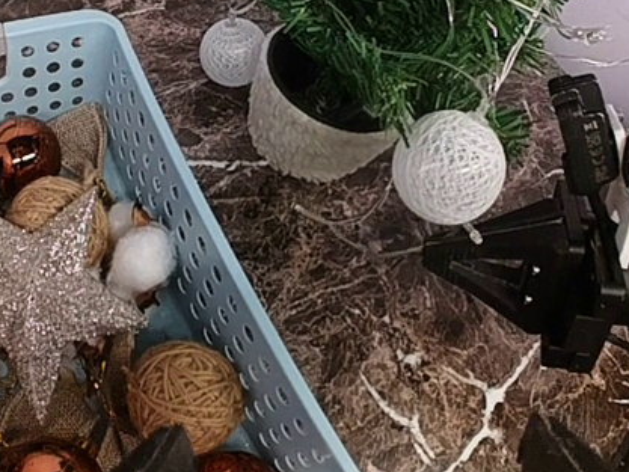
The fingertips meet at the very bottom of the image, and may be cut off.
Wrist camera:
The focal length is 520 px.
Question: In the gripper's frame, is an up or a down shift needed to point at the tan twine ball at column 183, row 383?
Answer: down

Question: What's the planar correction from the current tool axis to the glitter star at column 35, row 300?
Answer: left by 0.132 m, down by 0.035 m

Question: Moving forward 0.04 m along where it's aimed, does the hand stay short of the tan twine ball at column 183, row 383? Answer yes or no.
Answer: yes

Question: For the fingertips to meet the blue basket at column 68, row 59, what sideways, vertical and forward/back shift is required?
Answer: left by 0.160 m, up by 0.043 m, forward by 0.200 m

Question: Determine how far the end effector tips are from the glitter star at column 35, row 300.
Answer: 0.161 m

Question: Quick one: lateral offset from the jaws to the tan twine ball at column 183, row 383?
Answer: left by 0.071 m

